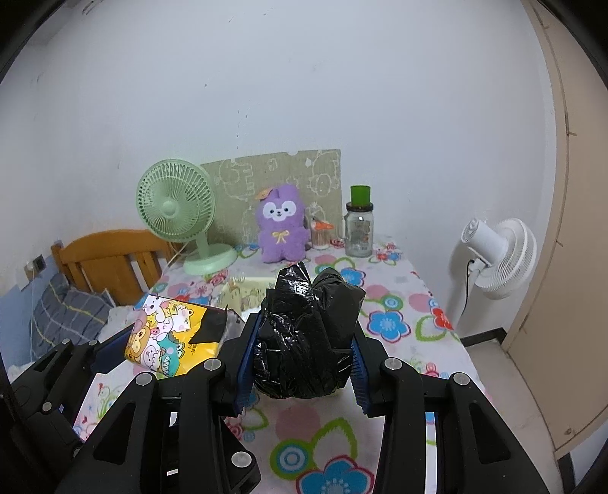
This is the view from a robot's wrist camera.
[request] Estimate the purple plush seen at (x=284, y=237)'s real width, not how big it looks in the image. (in cm) Format: JSON
[reply] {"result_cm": 12.1}
[request] camera to the purple plush seen at (x=284, y=237) distance pls
(in cm) Format: JSON
[reply] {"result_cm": 59.7}
